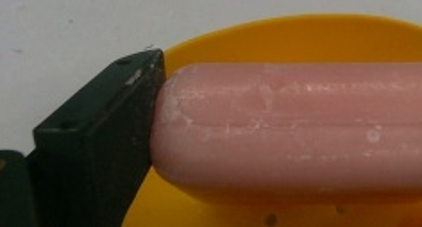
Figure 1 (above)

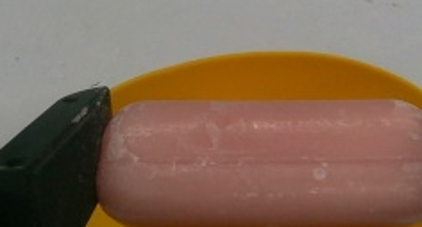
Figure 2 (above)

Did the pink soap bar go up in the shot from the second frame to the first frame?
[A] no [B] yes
B
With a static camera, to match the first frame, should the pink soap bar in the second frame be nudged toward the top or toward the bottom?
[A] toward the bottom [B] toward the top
B
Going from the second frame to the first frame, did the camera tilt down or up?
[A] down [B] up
A
